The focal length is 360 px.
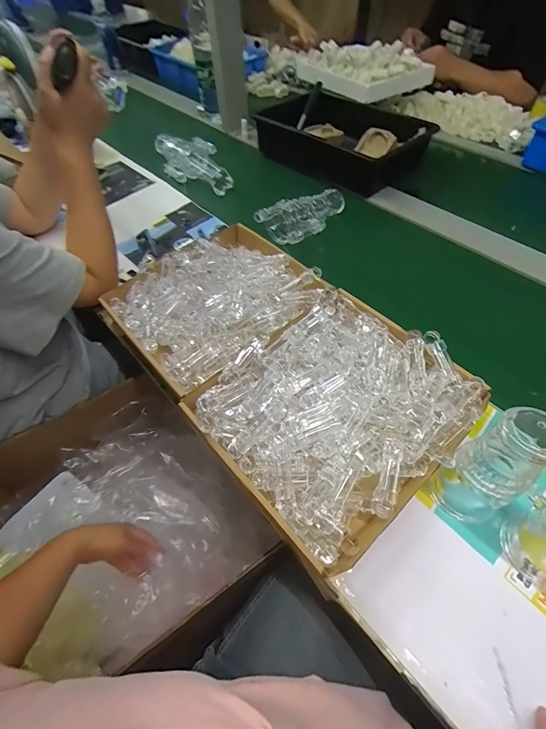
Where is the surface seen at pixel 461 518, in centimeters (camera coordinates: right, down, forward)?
(23.0, 18.7, 43.6)

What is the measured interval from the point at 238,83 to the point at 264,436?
1.14 m

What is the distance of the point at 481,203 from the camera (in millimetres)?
920

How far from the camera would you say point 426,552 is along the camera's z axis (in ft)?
1.35

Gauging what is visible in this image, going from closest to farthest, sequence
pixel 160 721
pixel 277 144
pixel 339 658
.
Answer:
pixel 160 721 < pixel 339 658 < pixel 277 144

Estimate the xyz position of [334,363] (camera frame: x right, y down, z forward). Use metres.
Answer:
(0.081, -0.001, 0.469)

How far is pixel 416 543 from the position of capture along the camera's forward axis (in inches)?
16.43

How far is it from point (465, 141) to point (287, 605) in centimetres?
120.0

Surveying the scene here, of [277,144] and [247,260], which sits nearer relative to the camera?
[247,260]

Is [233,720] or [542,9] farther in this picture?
[542,9]

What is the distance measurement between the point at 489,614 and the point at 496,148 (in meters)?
1.10

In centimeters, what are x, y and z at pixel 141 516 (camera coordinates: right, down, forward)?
(-23.5, 27.2, 64.0)

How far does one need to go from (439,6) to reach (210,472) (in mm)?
1852

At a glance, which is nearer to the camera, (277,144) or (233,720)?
(233,720)

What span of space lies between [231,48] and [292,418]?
1108 millimetres

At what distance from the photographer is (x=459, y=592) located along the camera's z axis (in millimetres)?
389

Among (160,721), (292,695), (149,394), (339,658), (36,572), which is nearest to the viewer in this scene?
(160,721)

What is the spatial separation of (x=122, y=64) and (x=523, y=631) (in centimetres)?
205.5

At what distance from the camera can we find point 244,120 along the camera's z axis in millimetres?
1057

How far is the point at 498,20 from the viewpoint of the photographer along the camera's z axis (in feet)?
3.62

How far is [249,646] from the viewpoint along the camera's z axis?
1.494ft

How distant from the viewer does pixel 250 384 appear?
0.49 m

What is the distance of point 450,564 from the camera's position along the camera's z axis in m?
0.40
